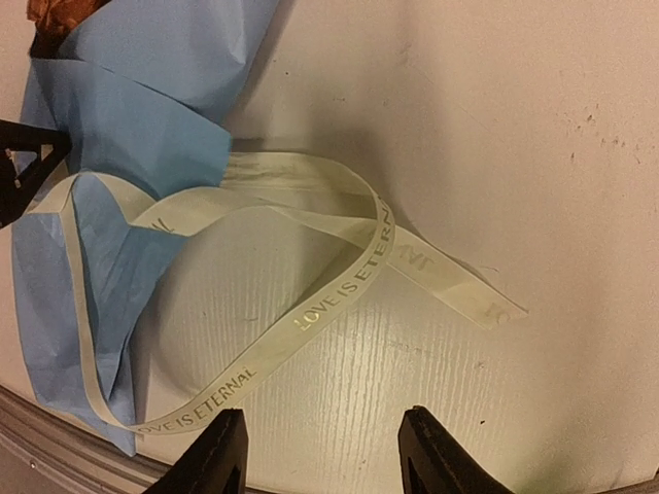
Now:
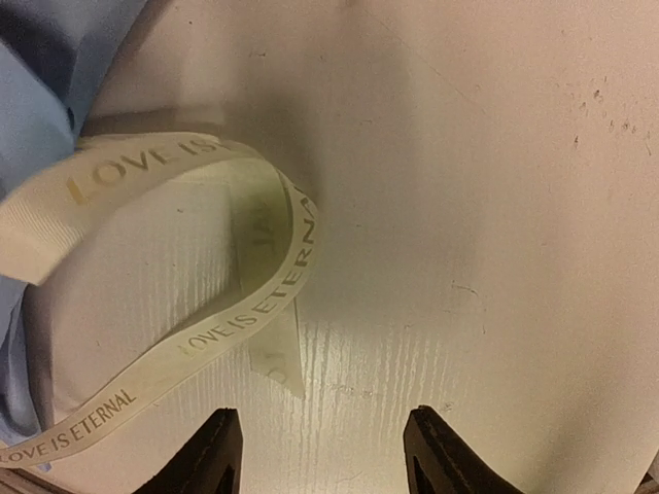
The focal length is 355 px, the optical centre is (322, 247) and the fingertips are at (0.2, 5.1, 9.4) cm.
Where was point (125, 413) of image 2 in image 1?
[245, 388]
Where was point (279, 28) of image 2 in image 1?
[353, 80]
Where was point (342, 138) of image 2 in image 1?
[401, 160]
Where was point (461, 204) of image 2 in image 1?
[486, 206]
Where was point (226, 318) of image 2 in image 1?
[333, 288]
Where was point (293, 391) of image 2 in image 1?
[364, 348]
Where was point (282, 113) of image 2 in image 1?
[358, 143]
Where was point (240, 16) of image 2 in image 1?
[324, 70]
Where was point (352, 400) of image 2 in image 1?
[407, 356]
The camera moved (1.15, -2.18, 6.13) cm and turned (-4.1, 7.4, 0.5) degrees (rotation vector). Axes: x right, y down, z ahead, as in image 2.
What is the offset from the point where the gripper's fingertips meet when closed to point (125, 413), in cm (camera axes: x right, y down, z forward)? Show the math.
Same point in image 1: (245, 388)
Lens distortion: too large to triangulate
Depth ≈ 16.8 cm
Right of the camera ≈ -11.4 cm
Down from the camera ≈ 9.6 cm
Offset = (right, down, depth) - fingertips = (-11.4, 9.6, 16.8) - (0.2, 5.1, 9.4) = (-11.6, 4.5, 7.4) cm
Between the fingers? no
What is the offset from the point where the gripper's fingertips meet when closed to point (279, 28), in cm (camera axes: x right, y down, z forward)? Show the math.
Same point in image 1: (353, 80)
Lens distortion: too large to triangulate
Depth ≈ 13.7 cm
Right of the camera ≈ -1.9 cm
Down from the camera ≈ -9.8 cm
Offset = (right, down, depth) - fingertips = (-1.9, -9.8, 13.7) - (0.2, 5.1, 9.4) = (-2.1, -14.9, 4.3) cm
Between the fingers? no
